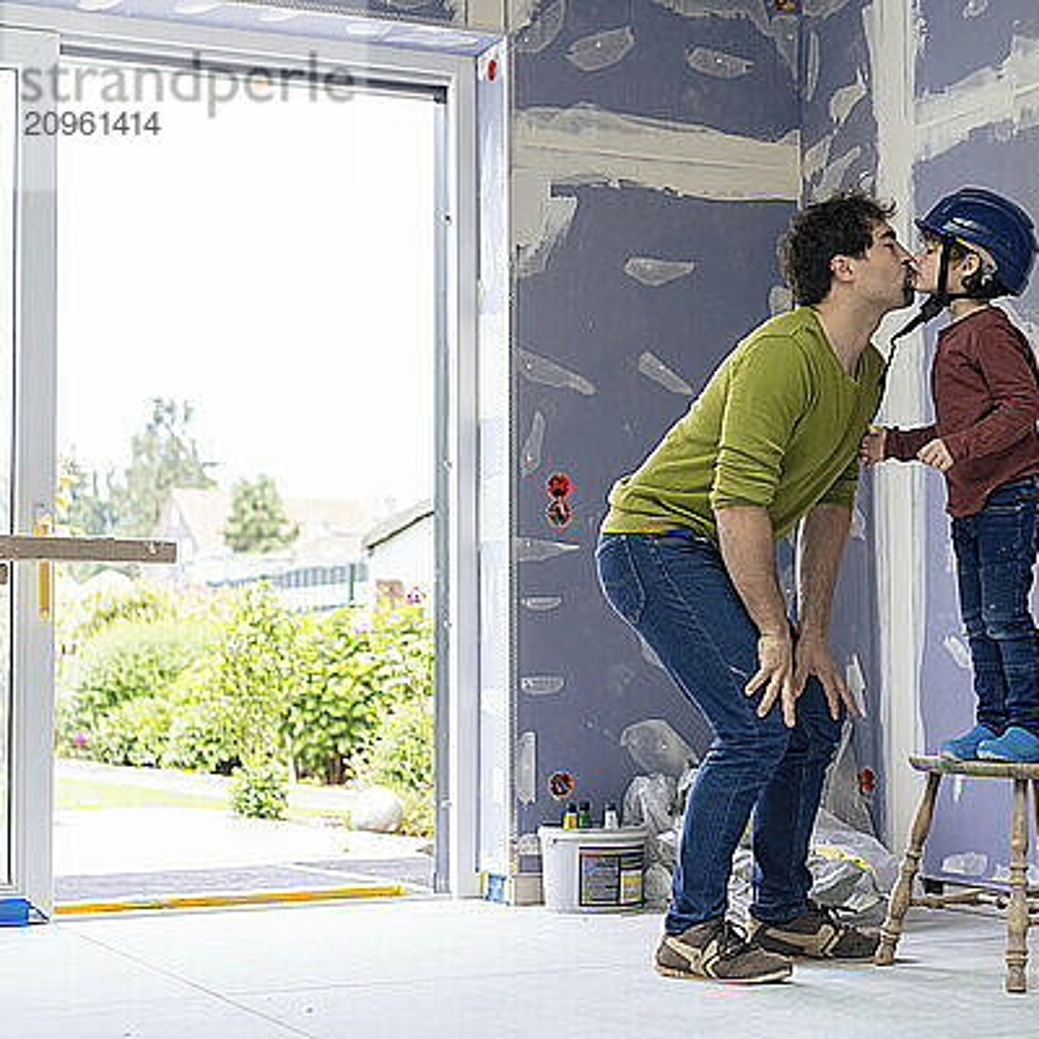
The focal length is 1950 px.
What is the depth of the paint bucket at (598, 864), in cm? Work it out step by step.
Endpoints: (541, 869), (645, 869)
Physical size ~ 25.2 cm
Size in the image = 645 - 541 = 104 px
Depth = focal length * physical size / size in the image = 1950 * 25.2 / 104 = 472.5 cm
